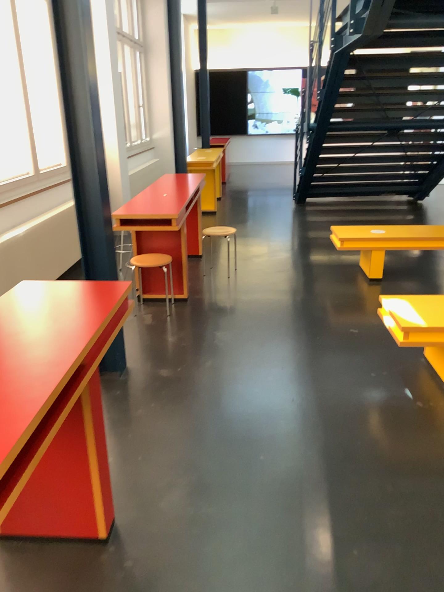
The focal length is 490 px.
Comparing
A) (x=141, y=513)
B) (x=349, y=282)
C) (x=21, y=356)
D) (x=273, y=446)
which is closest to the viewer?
(x=21, y=356)

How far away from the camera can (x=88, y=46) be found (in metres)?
2.59

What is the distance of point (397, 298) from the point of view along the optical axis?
10.1ft

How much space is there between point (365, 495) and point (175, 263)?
265cm

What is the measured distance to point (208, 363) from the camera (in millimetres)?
3324

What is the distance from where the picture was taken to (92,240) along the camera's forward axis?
9.45 feet

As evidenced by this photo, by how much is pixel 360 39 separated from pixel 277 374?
2731 mm

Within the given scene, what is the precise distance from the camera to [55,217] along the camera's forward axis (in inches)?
185

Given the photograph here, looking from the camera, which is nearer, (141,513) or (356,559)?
(356,559)

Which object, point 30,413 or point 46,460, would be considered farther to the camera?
point 46,460

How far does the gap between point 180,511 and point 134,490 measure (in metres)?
0.25

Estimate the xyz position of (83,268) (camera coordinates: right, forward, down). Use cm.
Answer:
(-83, 297, -13)

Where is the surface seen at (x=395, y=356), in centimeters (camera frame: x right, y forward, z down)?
(118, 334, 45)

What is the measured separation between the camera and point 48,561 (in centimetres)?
187

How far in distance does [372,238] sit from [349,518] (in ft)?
10.5

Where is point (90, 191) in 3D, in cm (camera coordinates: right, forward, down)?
(-74, 279, -55)

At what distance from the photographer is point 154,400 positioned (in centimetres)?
291

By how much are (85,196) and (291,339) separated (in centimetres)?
177

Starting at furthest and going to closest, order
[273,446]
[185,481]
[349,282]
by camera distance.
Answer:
[349,282]
[273,446]
[185,481]

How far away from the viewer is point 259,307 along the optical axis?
4195mm

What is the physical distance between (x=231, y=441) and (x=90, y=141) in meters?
1.80

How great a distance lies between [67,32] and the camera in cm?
254
